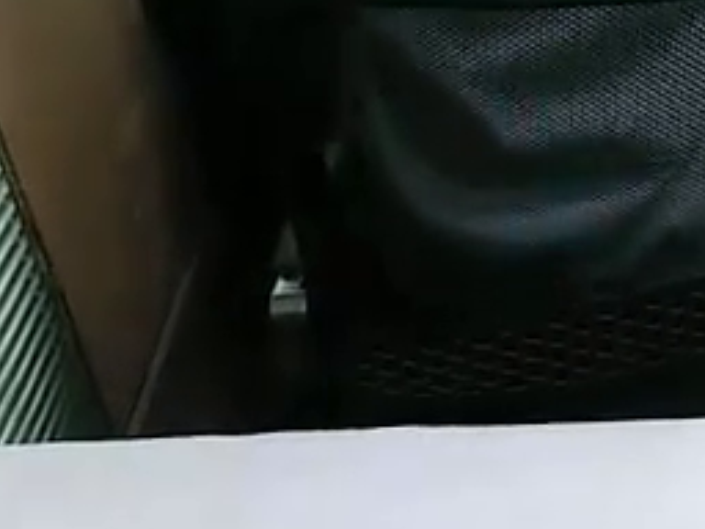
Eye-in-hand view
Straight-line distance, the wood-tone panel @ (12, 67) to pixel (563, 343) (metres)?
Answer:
Taking depth into account, the wood-tone panel @ (12, 67) and pixel (563, 343) are 0.60 m apart.
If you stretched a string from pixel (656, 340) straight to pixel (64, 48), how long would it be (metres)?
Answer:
The Euclidean distance from pixel (656, 340) to pixel (64, 48) measures 0.72 m.
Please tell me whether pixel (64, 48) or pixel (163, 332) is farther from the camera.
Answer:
Of pixel (64, 48) and pixel (163, 332), the more remote from the camera is pixel (163, 332).
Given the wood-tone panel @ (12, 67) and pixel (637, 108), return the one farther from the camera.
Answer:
For the wood-tone panel @ (12, 67) versus pixel (637, 108), the deeper object is the wood-tone panel @ (12, 67).
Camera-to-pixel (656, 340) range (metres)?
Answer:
The z-distance from the camera to pixel (656, 340) is 0.92 m.
